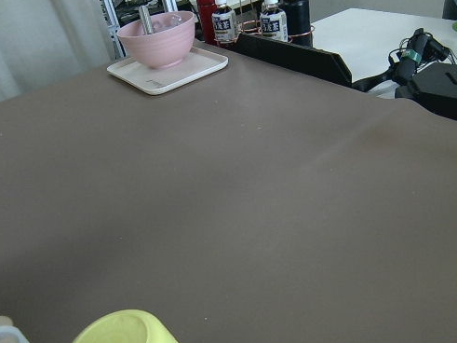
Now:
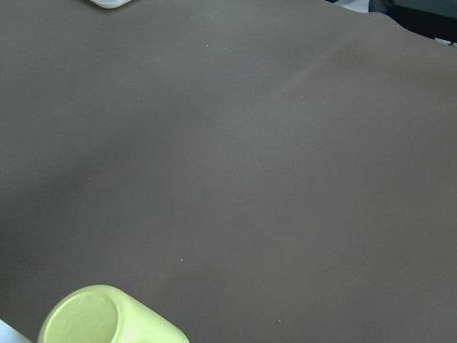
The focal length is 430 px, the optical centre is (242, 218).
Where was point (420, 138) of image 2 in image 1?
[453, 207]
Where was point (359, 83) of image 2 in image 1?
[389, 158]
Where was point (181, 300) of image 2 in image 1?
out of view
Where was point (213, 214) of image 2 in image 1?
[242, 273]
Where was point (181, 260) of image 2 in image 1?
[208, 317]
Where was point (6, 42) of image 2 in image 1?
[58, 120]
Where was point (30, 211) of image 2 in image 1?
[60, 265]
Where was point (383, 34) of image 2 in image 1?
[411, 116]
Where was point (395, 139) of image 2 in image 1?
[427, 208]
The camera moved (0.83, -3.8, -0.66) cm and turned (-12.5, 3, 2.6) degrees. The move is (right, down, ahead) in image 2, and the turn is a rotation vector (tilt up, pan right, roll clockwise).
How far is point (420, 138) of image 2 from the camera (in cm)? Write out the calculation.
In image 1: (453, 207)
Lens distortion: small
Corrected for the turn = (453, 207) rotated by (12.5, -3, -2.6) degrees = (429, 103)
Parallax in y = 103 - 138 = -35 px
Pixels from centre = 103 - 218 = -115 px
Depth = (focal length * move down - pixels from centre * move ahead) / parallax = (430 * (-3.8) - (-115) * (-0.66)) / (-35) = (-1634 - 75.9) / (-35) = -1709.9 / (-35) = 48.9 cm
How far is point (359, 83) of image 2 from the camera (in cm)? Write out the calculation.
In image 1: (389, 158)
Lens distortion: small
Corrected for the turn = (389, 158) rotated by (12.5, -3, -2.6) degrees = (367, 53)
Parallax in y = 53 - 83 = -30 px
Pixels from centre = 53 - 218 = -165 px
Depth = (focal length * move down - pixels from centre * move ahead) / parallax = (430 * (-3.8) - (-165) * (-0.66)) / (-30) = (-1634 - 108.9) / (-30) = -1742.9 / (-30) = 58.1 cm
